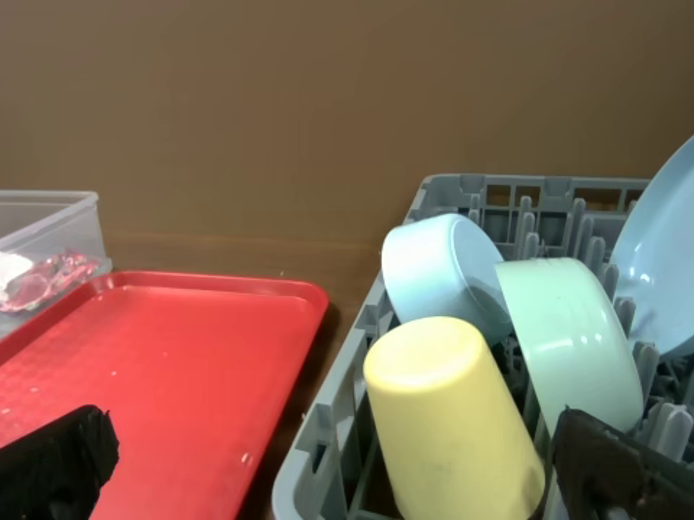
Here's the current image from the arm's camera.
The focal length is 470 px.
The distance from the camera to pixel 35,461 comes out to 0.070 metres.
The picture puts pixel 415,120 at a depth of 0.565 metres.
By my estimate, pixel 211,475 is 0.306 metres from the camera.
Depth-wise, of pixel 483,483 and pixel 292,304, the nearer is pixel 483,483.
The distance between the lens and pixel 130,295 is 0.535 metres.
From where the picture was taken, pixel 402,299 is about 0.319 metres away.
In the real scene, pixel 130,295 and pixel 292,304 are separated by 0.195 metres, point to point.
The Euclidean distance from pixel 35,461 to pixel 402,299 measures 0.263 metres.
